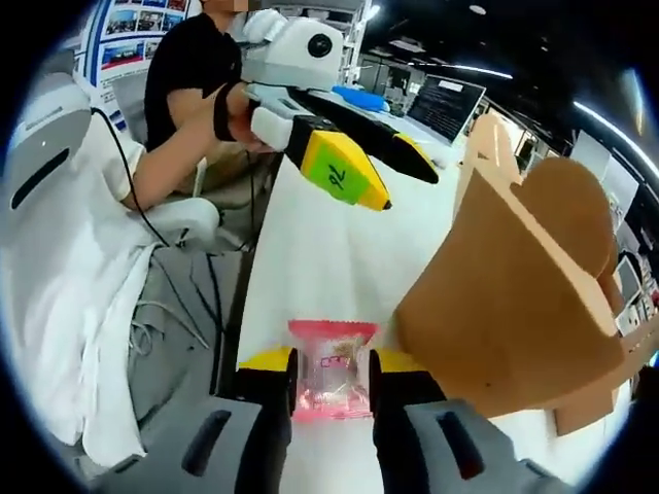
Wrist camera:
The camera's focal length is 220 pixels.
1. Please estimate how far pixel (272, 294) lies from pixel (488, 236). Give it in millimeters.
Somewhere around 142 millimeters.
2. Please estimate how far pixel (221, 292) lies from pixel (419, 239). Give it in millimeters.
Somewhere around 252 millimeters.
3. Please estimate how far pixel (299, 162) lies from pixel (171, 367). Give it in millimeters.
Somewhere around 236 millimeters.
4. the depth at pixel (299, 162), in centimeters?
The camera is 11.1 centimeters from pixel (299, 162).
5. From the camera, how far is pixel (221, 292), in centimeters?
Roughly 25.3 centimeters.
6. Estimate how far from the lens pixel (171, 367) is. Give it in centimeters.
The depth is 15.5 centimeters.
